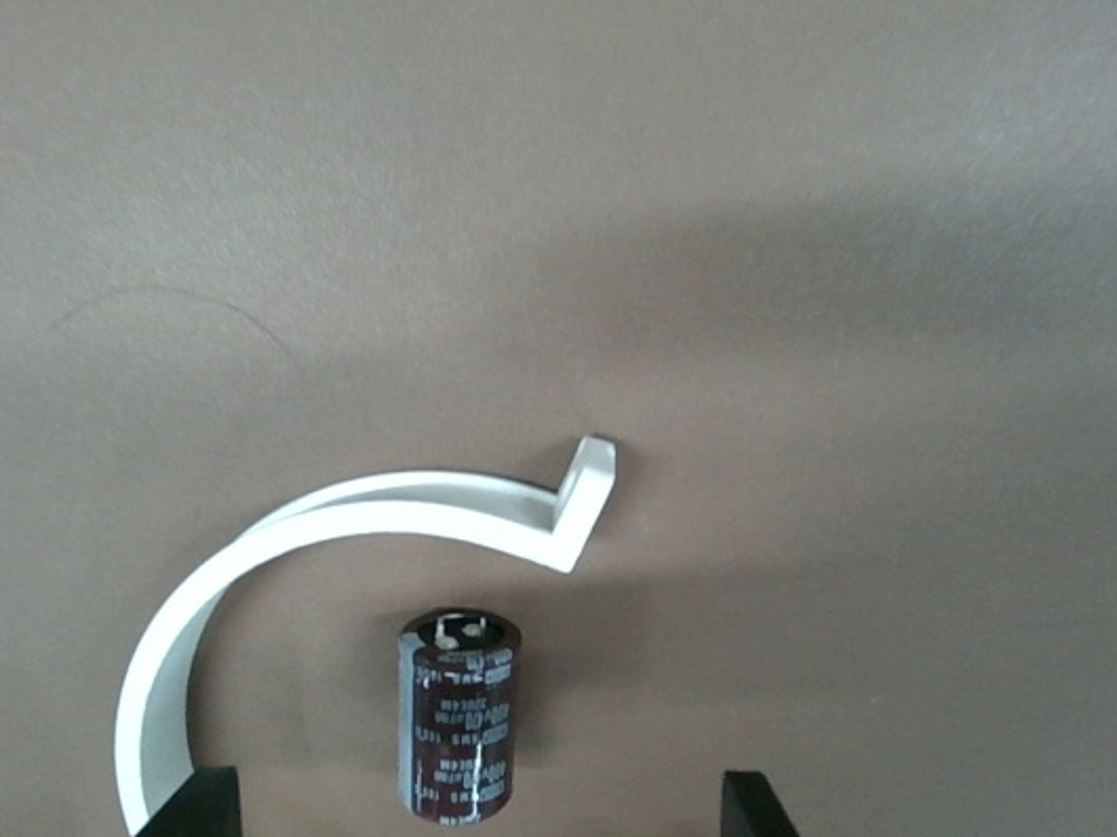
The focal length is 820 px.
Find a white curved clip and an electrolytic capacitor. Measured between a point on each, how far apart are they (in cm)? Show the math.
White curved clip: pixel (380, 509), depth ≈ 18.3 cm
Electrolytic capacitor: pixel (458, 717), depth ≈ 19.2 cm
Offset across the image ≈ 5.2 cm
Depth offset = 19.2 - 18.3 = 0.9 cm
Straight-line distance = √(offset across the image² + depth offset²) = √(5.2² + 0.9²) = 5.3 cm
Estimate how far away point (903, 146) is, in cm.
17.8
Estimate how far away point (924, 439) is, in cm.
19.5
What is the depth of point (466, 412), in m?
0.201
